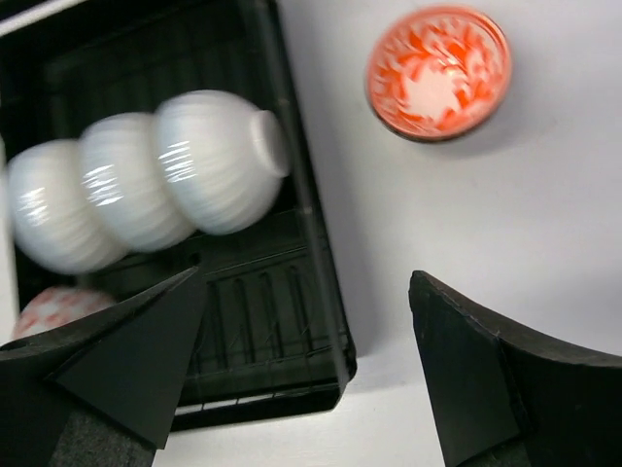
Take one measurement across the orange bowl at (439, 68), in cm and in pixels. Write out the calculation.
Physical span: about 11.6 cm
Opposite edges: (367, 73), (510, 73)
Apparent span = 510 - 367 = 143 px
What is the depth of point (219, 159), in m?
0.268
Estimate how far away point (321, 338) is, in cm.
36.2
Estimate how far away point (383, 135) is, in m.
0.395
